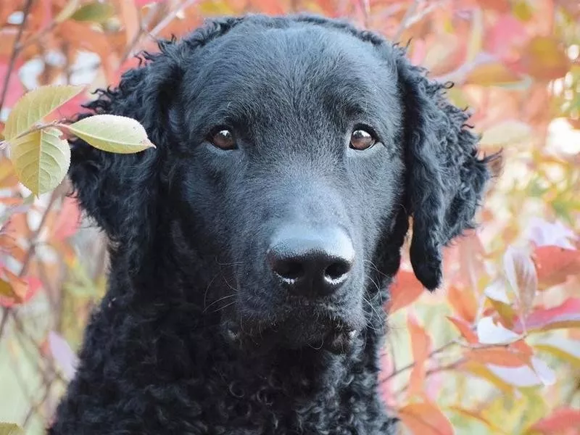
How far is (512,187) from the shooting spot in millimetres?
4605

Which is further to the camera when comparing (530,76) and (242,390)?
(530,76)

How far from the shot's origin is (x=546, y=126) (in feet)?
15.1

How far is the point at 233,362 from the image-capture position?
3.00m

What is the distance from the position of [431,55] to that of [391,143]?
117 centimetres

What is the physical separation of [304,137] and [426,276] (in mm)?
822

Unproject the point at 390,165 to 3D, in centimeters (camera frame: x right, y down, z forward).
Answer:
(38, -20, 310)

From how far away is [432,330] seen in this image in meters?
6.42

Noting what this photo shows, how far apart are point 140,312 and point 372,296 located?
0.89m

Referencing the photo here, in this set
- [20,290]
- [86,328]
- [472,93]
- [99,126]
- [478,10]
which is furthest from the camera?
[472,93]

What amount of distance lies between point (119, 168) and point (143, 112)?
23 centimetres

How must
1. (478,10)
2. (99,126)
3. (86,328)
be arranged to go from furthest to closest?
(478,10)
(86,328)
(99,126)

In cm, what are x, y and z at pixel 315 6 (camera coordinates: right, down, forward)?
(14, -113, 432)

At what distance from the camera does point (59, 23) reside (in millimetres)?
3473

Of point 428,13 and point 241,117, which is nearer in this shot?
point 241,117

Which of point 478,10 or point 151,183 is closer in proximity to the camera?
point 151,183

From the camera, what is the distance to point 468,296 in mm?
3365

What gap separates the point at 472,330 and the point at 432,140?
2.52ft

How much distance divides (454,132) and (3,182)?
1.85 metres

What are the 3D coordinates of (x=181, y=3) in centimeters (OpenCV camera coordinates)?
(-50, -99, 376)

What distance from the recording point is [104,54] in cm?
360

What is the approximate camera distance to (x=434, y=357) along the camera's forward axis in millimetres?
4125

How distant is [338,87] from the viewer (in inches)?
116
